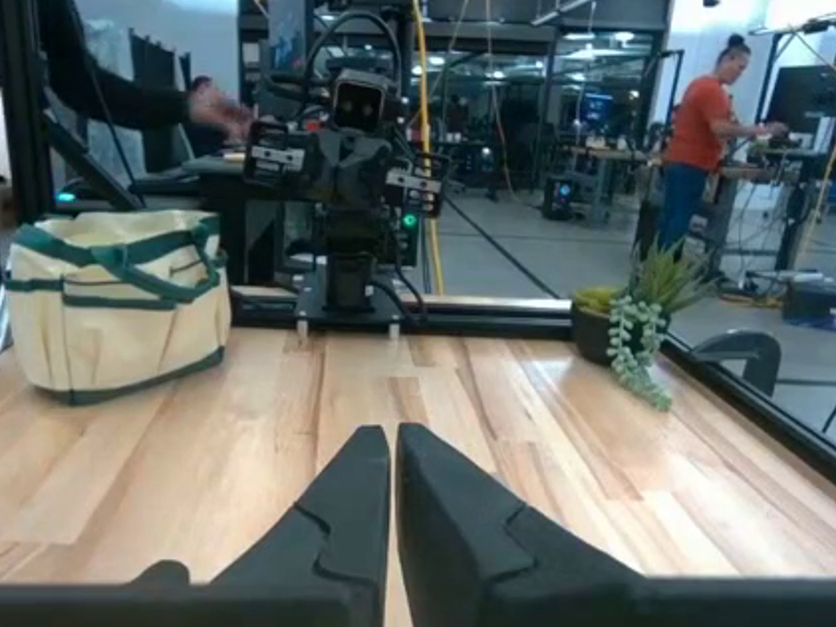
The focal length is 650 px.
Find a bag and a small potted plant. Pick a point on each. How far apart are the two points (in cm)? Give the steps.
Bag: at (120, 304), depth ≈ 52.1 cm
Small potted plant: at (622, 316), depth ≈ 65.5 cm
Gap in the image plane ≈ 46.8 cm
Depth gap = 65.5 - 52.1 = 13.4 cm
Distance = sqrt(gap in the image plane^2 + depth gap^2) = sqrt(46.8^2 + 13.4^2) = 48.7 cm
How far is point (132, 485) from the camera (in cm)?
44.5
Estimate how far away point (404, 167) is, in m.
0.588
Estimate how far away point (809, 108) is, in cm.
407.0
